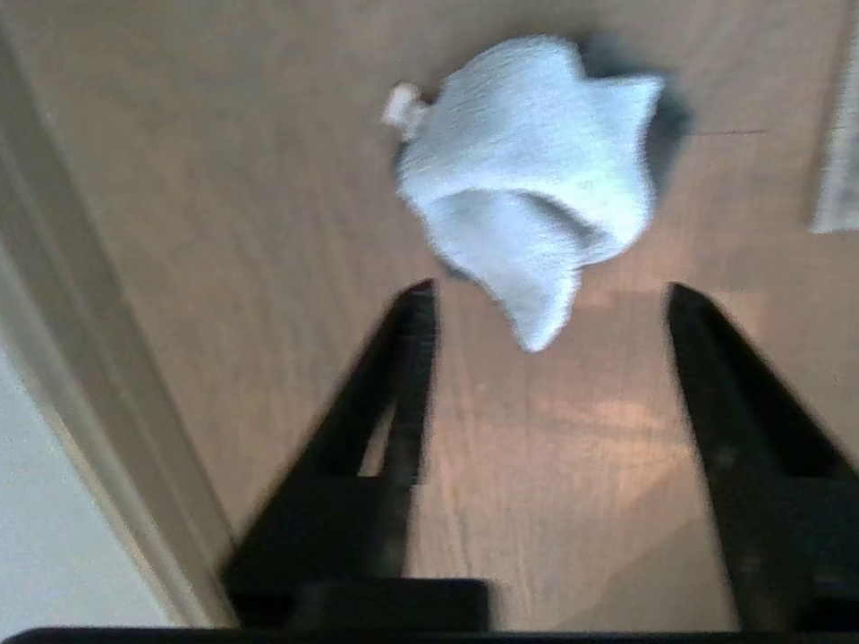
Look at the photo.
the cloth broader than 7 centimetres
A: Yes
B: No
A: Yes
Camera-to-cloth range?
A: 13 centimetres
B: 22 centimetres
B: 22 centimetres
